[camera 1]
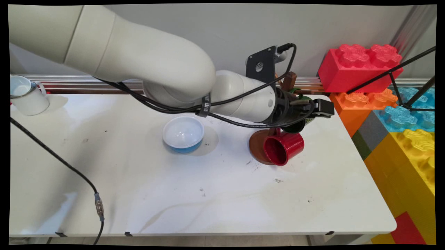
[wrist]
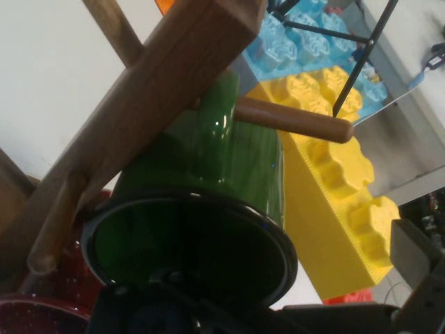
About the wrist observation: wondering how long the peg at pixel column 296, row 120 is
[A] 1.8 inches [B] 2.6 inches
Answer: [A]
